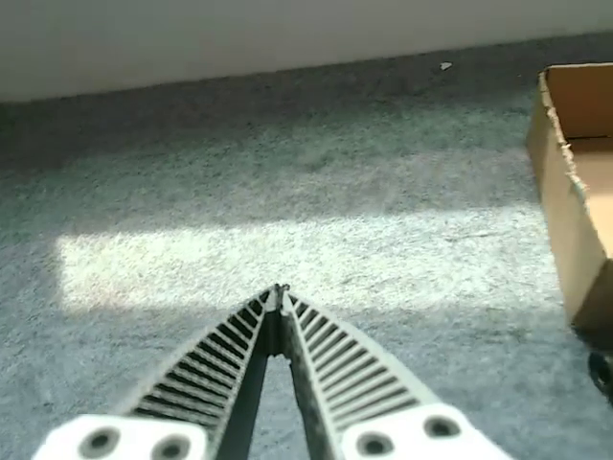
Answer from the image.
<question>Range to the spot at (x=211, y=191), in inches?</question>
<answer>The distance between the lens and the spot at (x=211, y=191) is 12.9 inches.</answer>
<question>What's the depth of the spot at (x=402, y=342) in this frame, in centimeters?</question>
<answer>From the lens, the spot at (x=402, y=342) is about 21.7 centimeters away.</answer>
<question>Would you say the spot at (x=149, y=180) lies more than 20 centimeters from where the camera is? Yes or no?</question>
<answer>Yes</answer>
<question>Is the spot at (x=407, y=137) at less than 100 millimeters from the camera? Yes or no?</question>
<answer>No</answer>
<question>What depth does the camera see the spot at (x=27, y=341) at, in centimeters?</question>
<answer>The depth of the spot at (x=27, y=341) is 25.8 centimeters.</answer>
